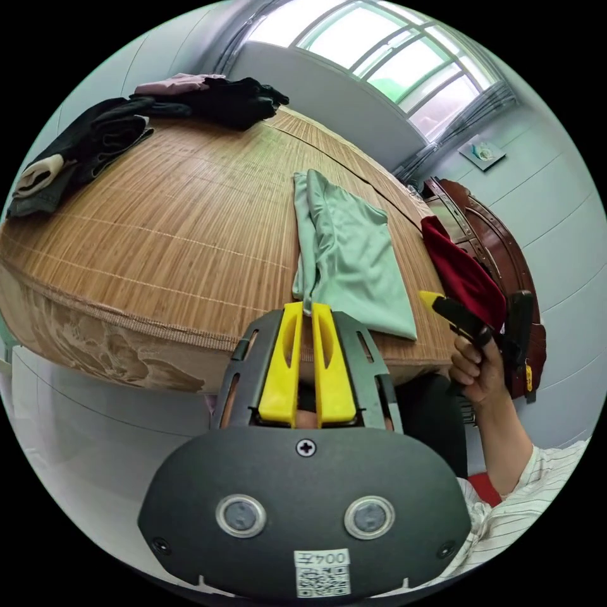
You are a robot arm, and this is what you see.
Looking at pixel (418, 376) and pixel (262, 161), the one further back is pixel (418, 376).
Looking at pixel (196, 361) and pixel (344, 300), the one further back is pixel (344, 300).
Looking at pixel (285, 212) and pixel (435, 353), the one further back is pixel (435, 353).
From the viewpoint of this photo, pixel (442, 349) is 0.497 meters away.
Measured point to point, pixel (344, 300) and pixel (196, 361) are 0.234 meters apart.
The vector from pixel (418, 376) to pixel (442, 349) has a length of 0.145 meters.
Measured point to point, pixel (435, 353) and pixel (262, 161) are 0.747 meters apart.
